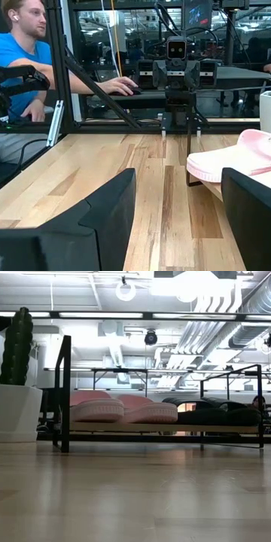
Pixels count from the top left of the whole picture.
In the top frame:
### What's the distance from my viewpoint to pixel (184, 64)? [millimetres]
It's 563 millimetres away.

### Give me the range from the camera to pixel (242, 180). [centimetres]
8.7 centimetres.

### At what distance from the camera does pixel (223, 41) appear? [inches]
Roughly 55.6 inches.

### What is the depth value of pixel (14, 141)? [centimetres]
Pixel (14, 141) sits about 77.4 centimetres away.

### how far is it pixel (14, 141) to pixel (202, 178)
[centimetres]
Roughly 61.9 centimetres.

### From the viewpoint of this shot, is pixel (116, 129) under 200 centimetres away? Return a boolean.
true

